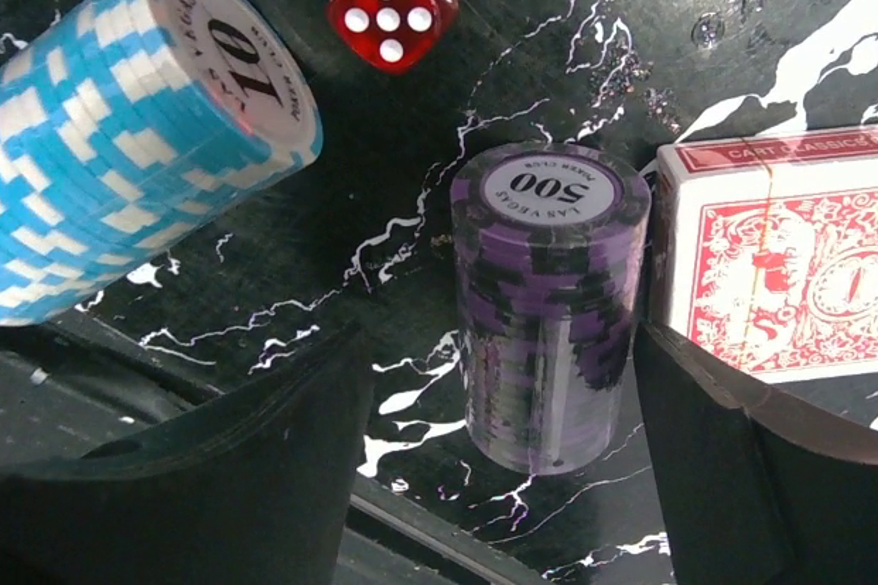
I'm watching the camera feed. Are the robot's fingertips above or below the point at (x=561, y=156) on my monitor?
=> below
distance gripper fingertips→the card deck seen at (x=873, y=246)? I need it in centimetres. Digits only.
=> 9
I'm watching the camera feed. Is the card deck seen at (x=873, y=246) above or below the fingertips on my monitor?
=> above
